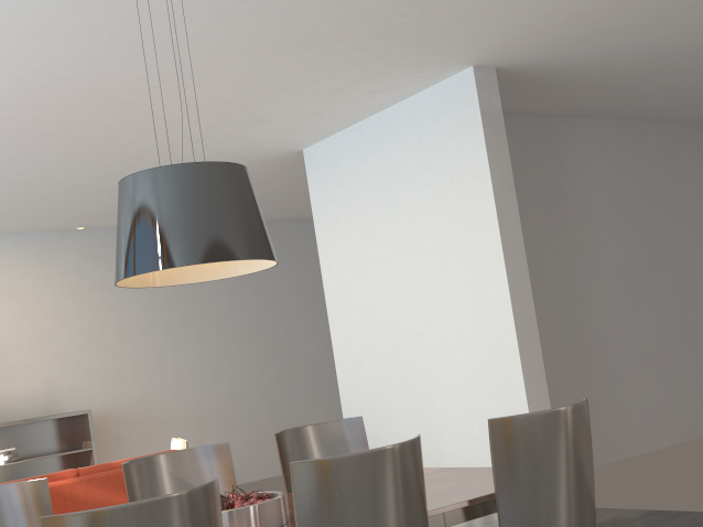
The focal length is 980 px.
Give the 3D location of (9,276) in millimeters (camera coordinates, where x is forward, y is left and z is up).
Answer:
(10513, 3637, -139)

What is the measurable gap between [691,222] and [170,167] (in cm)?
770

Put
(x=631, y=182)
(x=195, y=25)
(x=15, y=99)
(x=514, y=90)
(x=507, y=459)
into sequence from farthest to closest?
(x=631, y=182) → (x=514, y=90) → (x=15, y=99) → (x=195, y=25) → (x=507, y=459)

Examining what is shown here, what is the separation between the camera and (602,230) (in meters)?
8.99

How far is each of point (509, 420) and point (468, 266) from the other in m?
3.94

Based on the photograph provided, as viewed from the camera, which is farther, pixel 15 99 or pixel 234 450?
pixel 234 450

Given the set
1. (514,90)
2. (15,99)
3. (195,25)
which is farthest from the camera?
(514,90)

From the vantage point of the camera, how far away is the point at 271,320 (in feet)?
40.2

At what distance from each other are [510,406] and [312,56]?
2.73m

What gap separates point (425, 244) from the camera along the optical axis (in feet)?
24.3

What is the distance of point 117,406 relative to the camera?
1093 cm

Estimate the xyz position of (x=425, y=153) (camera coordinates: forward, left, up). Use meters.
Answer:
(7.35, -0.56, 0.82)

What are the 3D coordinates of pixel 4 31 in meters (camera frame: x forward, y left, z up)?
(5.07, 1.76, 1.18)

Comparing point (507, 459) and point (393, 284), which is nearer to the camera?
point (507, 459)

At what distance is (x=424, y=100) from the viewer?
733 cm

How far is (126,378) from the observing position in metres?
11.0

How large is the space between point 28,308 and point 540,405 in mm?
6158

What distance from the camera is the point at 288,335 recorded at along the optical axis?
12.4m

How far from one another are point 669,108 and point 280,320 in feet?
17.8

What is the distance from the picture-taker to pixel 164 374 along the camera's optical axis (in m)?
11.3

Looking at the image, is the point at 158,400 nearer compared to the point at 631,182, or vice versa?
the point at 631,182

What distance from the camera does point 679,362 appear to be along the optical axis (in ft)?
30.6

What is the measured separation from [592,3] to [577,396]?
3732mm
